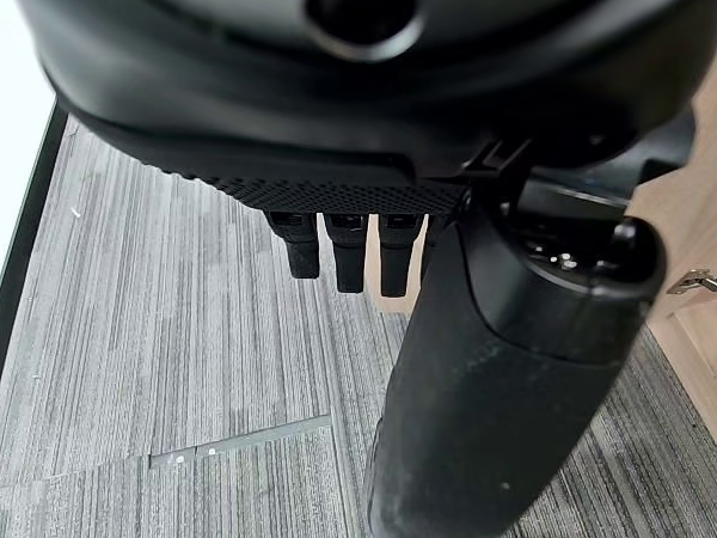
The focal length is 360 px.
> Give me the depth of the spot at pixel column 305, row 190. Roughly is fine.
0.08 m.
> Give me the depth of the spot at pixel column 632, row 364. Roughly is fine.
0.46 m.
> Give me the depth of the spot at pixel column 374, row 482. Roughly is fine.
0.10 m.
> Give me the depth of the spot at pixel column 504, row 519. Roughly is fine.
0.08 m.
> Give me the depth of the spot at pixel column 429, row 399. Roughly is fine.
0.07 m.
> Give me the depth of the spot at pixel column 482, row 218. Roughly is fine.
0.06 m.
